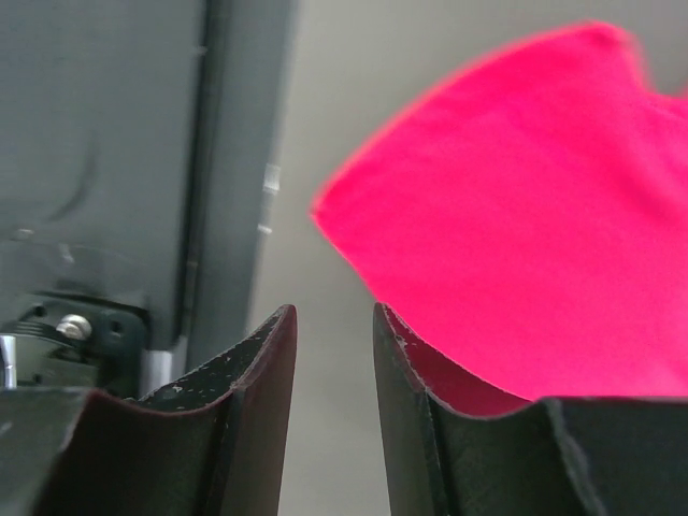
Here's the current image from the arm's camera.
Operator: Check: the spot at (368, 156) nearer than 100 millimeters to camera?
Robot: No
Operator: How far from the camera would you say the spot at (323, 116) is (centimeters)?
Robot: Roughly 19.3 centimeters.
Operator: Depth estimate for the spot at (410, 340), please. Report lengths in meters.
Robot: 0.111 meters.
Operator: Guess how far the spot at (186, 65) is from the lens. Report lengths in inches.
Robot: Depth: 7.4 inches.
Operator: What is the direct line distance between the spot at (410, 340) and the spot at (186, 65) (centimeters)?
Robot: Approximately 16.0 centimeters.
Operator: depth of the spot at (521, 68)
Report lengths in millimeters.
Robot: It's 177 millimeters away.
